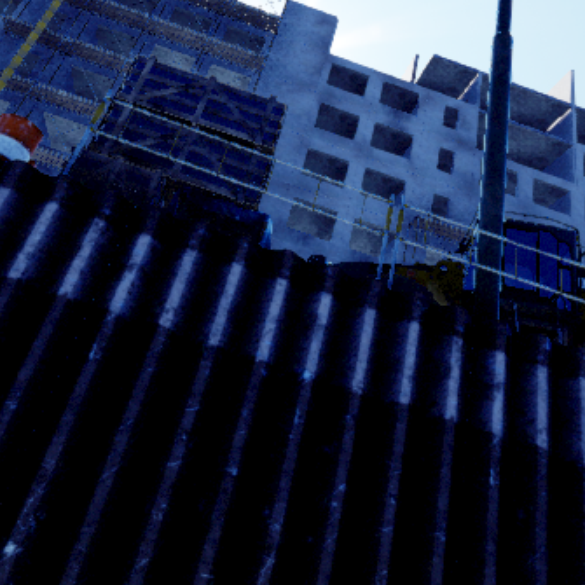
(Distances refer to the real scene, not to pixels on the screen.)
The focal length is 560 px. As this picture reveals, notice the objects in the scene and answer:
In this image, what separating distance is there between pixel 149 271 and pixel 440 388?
3.24 m

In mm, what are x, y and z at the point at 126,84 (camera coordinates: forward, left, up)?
(7376, 2313, 2903)

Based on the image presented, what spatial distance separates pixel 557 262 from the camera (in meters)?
11.2

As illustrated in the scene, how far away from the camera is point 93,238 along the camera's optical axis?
18.4ft

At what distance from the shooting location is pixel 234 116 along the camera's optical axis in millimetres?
7589

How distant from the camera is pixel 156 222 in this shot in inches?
229

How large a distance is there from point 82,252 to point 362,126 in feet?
113

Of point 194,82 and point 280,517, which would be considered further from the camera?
point 194,82

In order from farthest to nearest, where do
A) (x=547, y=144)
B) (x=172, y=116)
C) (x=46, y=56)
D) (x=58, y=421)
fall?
1. (x=547, y=144)
2. (x=46, y=56)
3. (x=172, y=116)
4. (x=58, y=421)

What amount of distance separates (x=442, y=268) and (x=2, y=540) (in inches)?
338

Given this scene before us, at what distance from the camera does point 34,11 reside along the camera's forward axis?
34.2m

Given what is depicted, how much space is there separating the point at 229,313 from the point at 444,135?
121ft

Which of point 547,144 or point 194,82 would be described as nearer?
point 194,82

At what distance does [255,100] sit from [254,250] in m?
2.88

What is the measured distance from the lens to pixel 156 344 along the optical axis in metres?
5.41

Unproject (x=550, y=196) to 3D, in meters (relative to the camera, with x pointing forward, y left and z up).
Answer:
(41.66, -19.25, 7.35)

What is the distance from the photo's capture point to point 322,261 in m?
12.2

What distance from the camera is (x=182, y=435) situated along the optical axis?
5.22 metres

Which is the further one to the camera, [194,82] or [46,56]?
[46,56]

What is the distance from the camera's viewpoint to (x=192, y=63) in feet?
122

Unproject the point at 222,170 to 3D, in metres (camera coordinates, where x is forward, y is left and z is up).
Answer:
(7.25, 0.93, 1.65)

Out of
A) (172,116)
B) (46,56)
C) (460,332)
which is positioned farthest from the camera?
(46,56)

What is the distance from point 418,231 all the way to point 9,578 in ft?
109
